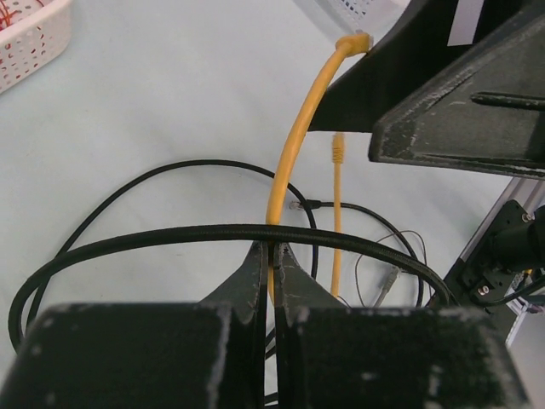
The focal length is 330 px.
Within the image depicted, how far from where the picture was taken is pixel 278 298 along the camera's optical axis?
83 mm

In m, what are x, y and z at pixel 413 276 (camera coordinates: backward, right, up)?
(-0.444, 0.185, -0.093)

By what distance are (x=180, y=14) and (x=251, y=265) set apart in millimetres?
462

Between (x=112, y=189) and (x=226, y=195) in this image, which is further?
(x=226, y=195)

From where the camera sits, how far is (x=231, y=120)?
1.402 feet

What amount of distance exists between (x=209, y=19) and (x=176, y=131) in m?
0.190

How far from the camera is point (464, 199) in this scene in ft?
1.710

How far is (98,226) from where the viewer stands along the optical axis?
0.338 metres

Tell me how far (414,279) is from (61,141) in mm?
456

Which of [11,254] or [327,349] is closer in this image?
[327,349]

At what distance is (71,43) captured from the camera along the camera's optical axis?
0.390 m

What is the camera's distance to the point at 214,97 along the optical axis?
0.430m

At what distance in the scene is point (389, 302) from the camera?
42.0cm

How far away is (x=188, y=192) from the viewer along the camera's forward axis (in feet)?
1.246

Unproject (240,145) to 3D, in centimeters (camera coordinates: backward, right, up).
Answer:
(-42.1, -4.4, 7.8)

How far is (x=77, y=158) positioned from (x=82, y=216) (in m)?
0.064

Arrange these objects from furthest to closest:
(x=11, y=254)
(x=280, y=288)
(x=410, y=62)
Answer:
(x=11, y=254)
(x=410, y=62)
(x=280, y=288)

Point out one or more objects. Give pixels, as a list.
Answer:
- thick black cable [128, 244]
- yellow cable [289, 153]
